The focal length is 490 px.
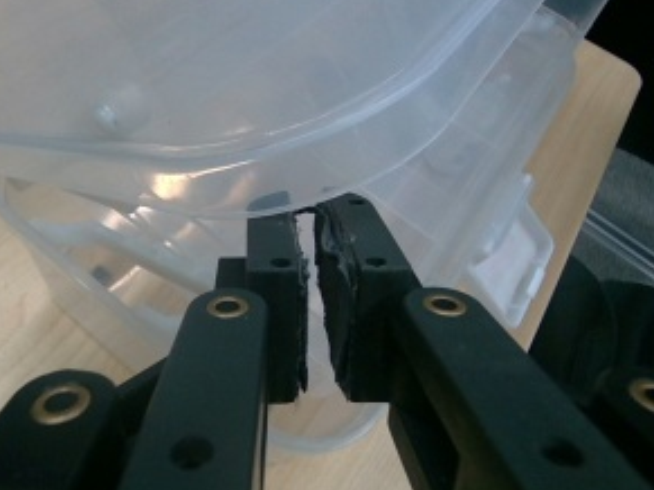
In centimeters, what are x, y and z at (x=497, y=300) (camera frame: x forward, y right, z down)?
(25.9, 8.5, 2.8)

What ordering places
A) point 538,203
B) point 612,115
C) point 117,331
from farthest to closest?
point 612,115, point 538,203, point 117,331

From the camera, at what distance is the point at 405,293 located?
8.5 centimetres

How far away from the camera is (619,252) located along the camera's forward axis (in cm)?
122.7

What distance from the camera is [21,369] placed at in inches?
9.37

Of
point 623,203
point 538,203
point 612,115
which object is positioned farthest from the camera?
point 623,203

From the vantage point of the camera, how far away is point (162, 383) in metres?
0.06

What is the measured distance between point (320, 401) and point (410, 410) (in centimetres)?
20.4

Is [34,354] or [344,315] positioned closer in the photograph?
[344,315]

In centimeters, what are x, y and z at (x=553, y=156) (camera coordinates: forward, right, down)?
(44.0, 19.2, -7.6)

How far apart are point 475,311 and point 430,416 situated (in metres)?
0.02

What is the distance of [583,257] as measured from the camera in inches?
46.90

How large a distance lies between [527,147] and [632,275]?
1097mm

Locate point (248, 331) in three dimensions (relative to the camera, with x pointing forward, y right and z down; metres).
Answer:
(0.070, -0.012, 0.013)

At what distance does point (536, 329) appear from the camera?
0.34m

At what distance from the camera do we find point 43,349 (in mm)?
246

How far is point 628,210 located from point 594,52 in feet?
3.02

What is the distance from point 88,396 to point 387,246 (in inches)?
2.22

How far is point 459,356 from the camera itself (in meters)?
0.07

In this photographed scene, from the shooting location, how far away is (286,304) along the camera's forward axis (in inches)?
3.35

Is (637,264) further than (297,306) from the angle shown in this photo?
Yes

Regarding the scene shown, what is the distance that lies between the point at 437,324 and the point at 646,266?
1.36 metres

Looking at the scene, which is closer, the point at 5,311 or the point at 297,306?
the point at 297,306
